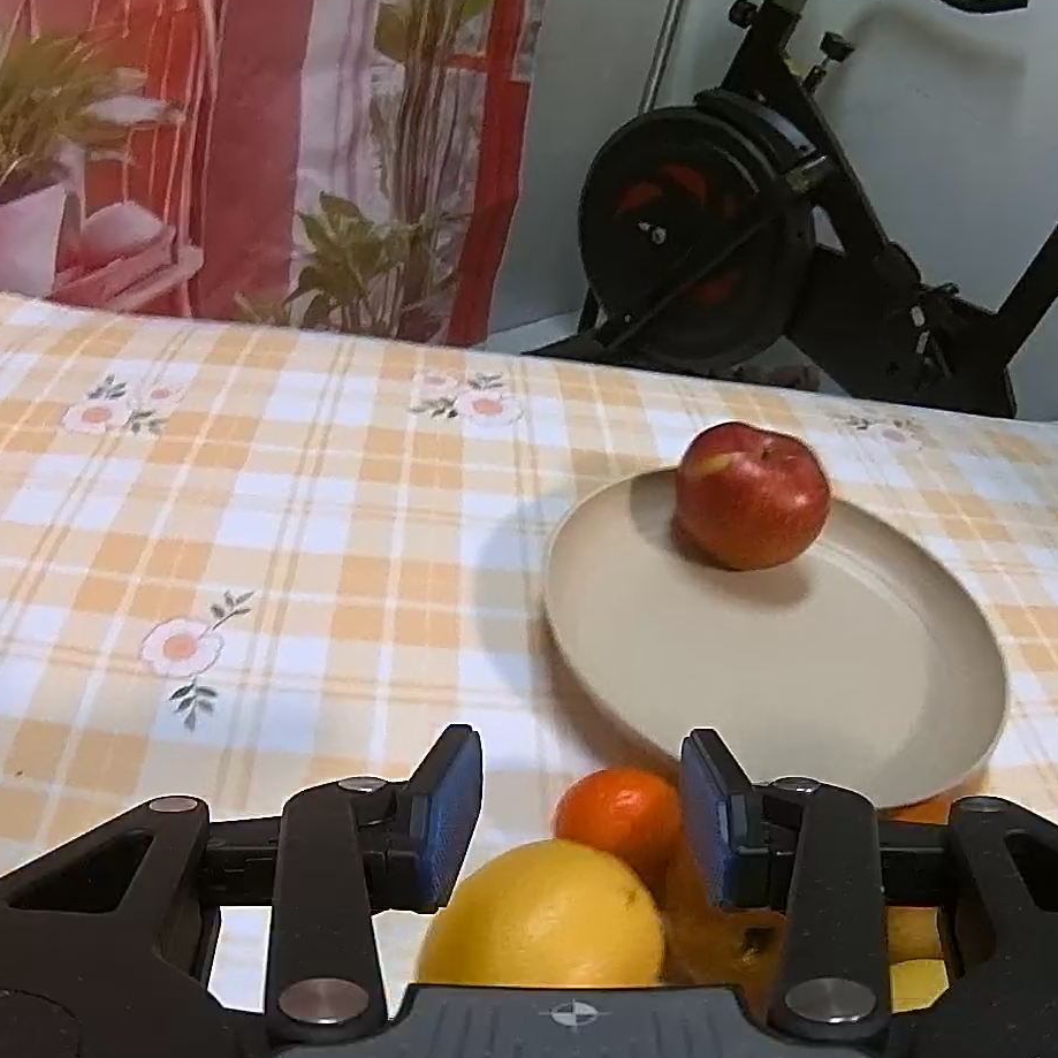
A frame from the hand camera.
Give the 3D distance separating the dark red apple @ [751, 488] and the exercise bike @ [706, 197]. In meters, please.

That's roughly 1.165 meters.

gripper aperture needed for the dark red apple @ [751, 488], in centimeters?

Close to 6.6 centimeters.

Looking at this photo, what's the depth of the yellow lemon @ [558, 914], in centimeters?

Maybe 18.7 centimeters.

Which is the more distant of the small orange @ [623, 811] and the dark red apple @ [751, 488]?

The dark red apple is the farther one.

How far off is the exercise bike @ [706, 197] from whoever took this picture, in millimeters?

I'd say 1358 millimeters.

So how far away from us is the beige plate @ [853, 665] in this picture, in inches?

It's about 13.7 inches away.

